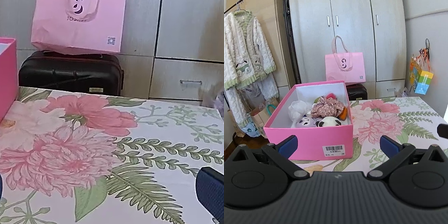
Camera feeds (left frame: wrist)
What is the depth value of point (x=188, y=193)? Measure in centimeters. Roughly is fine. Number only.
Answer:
38
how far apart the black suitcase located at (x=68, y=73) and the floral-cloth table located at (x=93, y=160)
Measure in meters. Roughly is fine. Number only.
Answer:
0.63
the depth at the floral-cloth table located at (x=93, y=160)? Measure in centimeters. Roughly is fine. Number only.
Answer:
42
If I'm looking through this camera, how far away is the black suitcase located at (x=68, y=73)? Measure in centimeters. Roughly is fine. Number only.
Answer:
101
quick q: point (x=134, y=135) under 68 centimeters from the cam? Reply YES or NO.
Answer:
YES.
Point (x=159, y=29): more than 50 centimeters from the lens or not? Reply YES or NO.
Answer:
YES.
